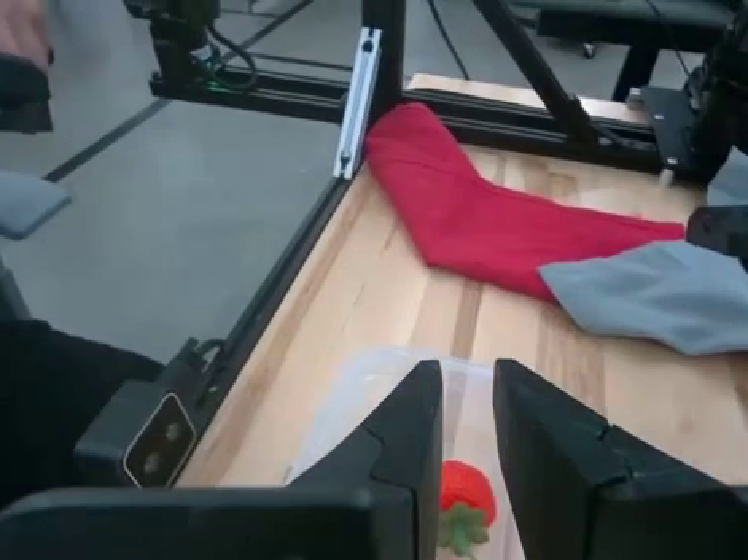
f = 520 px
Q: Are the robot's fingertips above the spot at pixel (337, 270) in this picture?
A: No.
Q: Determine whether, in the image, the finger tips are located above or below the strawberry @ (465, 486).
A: Above.
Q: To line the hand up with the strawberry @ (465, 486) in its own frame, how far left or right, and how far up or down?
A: 1.1 cm to the right, 11.8 cm down.
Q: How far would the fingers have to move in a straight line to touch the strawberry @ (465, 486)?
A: Approx. 15.7 cm.
